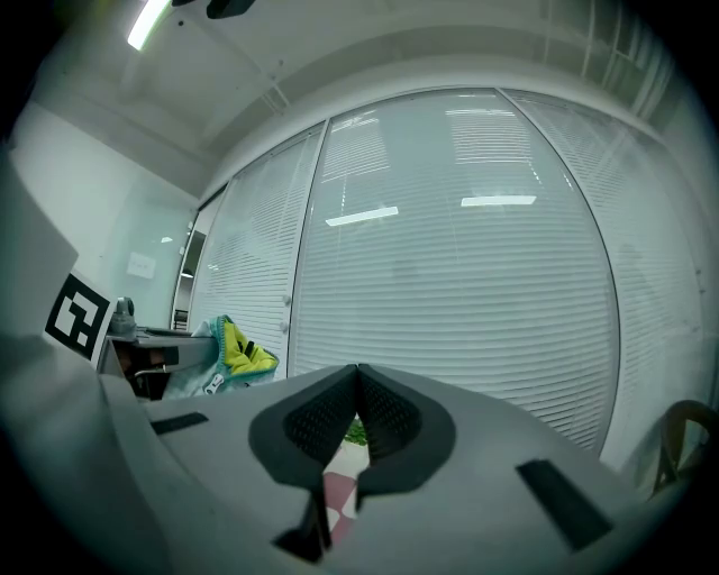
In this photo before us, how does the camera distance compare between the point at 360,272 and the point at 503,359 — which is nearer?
the point at 503,359

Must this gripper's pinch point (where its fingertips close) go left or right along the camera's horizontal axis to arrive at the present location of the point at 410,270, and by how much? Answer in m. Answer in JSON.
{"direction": "right", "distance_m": 0.145}

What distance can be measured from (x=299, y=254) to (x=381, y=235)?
0.318m

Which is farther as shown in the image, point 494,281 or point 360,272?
point 360,272

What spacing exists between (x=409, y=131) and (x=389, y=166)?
0.248 metres

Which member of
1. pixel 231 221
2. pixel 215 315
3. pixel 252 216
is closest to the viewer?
pixel 215 315

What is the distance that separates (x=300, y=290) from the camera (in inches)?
23.47

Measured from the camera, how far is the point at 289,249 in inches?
26.26

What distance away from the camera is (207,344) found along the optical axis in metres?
0.155

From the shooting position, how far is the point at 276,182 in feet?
2.894

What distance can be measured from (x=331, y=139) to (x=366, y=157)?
14.05 inches

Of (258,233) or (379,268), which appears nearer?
(379,268)

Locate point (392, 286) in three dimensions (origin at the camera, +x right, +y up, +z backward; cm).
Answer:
(8.8, -0.5, -47.9)

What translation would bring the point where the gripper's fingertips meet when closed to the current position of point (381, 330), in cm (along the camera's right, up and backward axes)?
(6.1, -7.4, -35.6)

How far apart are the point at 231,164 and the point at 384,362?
2.418 meters

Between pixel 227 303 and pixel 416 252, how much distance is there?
0.939 m

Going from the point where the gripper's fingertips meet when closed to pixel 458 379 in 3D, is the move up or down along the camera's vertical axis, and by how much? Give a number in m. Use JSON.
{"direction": "down", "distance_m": 0.183}

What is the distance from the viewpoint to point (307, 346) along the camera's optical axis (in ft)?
1.758

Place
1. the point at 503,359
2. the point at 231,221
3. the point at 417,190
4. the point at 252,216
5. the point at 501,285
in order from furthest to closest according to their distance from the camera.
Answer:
1. the point at 231,221
2. the point at 252,216
3. the point at 417,190
4. the point at 501,285
5. the point at 503,359

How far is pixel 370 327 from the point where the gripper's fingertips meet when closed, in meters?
0.377

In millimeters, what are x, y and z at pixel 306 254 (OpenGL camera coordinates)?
(-213, 118, -627)

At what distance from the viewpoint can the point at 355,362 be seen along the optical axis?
46.7 cm

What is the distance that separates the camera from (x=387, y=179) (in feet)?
1.886

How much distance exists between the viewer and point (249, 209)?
3.019ft

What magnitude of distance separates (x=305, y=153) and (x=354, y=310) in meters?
1.016

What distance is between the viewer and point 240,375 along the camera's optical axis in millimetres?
166

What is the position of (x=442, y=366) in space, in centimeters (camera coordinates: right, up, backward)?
(20.3, -20.7, -38.4)
